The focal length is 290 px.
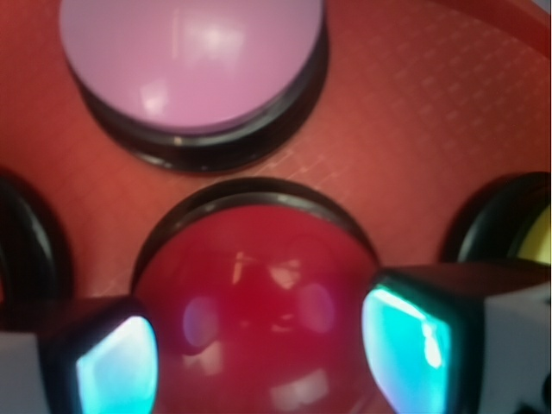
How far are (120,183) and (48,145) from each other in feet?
0.106

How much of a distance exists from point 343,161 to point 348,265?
4.7 centimetres

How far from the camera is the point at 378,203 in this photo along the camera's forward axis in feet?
0.360

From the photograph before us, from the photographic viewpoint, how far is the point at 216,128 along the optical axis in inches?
3.03

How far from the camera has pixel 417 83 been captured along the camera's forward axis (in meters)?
0.109

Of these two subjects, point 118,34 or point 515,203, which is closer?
point 118,34

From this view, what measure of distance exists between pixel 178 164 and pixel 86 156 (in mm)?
41

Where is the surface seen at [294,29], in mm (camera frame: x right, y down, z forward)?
(9, -48, 73)

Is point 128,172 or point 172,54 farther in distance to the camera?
point 128,172

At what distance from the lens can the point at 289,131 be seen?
0.094 metres

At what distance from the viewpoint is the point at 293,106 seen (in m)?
0.085

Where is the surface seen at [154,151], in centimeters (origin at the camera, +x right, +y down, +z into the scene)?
(-3.4, -1.9, 8.8)

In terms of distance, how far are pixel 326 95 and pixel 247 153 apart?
0.138ft

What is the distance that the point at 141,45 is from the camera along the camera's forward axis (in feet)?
0.234

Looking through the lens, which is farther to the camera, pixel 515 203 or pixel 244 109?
pixel 515 203

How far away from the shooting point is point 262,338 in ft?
0.243

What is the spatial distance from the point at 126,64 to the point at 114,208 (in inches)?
2.14

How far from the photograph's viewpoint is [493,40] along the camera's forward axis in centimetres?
11.1

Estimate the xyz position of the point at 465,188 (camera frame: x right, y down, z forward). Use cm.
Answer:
(8.2, -0.9, 11.1)

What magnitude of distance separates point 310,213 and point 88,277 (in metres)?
0.088

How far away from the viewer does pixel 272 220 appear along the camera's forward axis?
75mm
